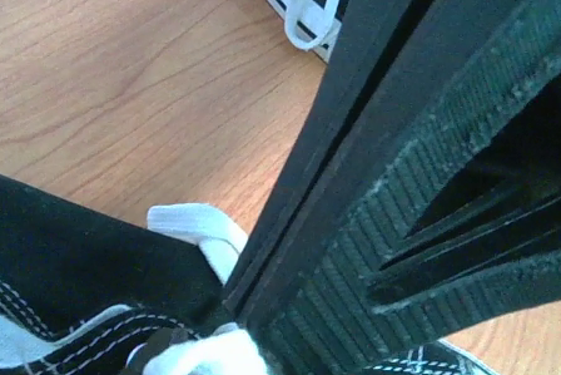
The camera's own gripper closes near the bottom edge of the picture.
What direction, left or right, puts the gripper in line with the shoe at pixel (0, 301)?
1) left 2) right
1) left
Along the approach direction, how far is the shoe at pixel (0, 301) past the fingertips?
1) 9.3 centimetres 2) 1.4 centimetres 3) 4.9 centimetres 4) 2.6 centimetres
4) 2.6 centimetres
